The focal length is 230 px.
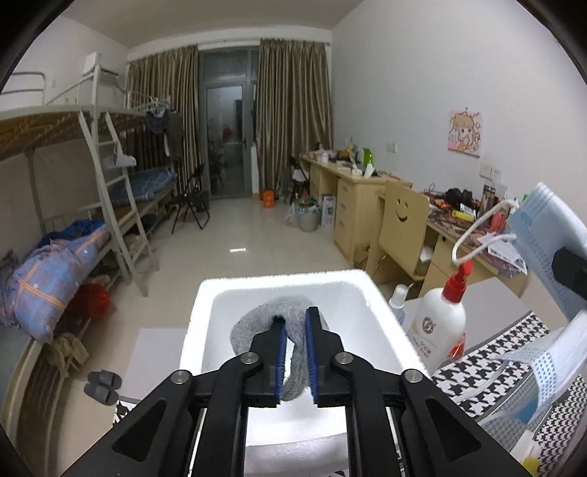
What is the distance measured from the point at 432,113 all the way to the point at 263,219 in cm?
223.9

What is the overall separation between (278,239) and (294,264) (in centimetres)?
49.6

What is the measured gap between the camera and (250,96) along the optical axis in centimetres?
304.6

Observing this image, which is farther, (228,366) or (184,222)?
(184,222)

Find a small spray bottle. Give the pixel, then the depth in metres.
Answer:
(398, 303), 0.266 metres

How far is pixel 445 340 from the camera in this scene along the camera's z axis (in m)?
0.208

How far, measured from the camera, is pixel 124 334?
107.7cm

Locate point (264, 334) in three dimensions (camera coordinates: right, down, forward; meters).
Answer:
(-0.013, 0.043, 0.094)

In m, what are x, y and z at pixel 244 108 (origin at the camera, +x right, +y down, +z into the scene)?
(-0.774, -2.077, 3.118)

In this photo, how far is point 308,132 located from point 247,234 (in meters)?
2.000

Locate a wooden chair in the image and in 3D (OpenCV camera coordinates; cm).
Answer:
[400,228], at (56.1, -6.2, 109.6)

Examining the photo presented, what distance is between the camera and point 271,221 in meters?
2.773

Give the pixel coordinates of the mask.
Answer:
[551,235]

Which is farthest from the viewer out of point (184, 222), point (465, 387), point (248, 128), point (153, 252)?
point (248, 128)

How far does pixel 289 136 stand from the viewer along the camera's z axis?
3305 mm

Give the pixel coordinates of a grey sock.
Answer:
(257, 319)

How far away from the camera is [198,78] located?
2.628 m

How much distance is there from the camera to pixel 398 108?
1699mm

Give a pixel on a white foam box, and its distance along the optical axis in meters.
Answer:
[371,294], 0.203 meters

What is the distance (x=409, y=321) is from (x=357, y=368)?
0.371 meters

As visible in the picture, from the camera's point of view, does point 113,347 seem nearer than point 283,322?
No

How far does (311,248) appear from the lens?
216.9 centimetres
